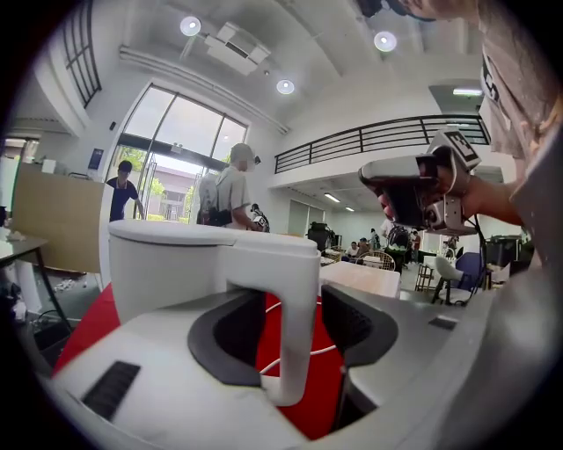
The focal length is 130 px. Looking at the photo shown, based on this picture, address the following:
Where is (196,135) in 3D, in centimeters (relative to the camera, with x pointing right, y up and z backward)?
(-232.2, 220.4, -263.3)

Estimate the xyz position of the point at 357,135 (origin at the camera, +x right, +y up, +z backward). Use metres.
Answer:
(1.651, 2.054, -2.613)

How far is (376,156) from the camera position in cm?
227.0

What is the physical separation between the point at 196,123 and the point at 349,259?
213.33 inches

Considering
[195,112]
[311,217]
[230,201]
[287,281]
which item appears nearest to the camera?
[287,281]

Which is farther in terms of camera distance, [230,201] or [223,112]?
[223,112]

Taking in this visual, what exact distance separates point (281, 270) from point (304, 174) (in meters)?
3.623

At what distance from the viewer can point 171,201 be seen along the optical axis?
2608mm

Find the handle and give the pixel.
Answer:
[297,307]

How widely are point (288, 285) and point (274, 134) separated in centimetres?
504.3

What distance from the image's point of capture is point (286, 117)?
4029 mm

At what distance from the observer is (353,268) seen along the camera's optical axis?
111.3 centimetres

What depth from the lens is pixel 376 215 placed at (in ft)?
17.261

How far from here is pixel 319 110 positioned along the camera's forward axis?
10.864 ft

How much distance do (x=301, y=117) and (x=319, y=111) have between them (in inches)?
27.28

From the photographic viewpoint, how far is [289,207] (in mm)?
4840

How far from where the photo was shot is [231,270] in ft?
0.225

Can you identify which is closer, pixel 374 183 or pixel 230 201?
pixel 374 183
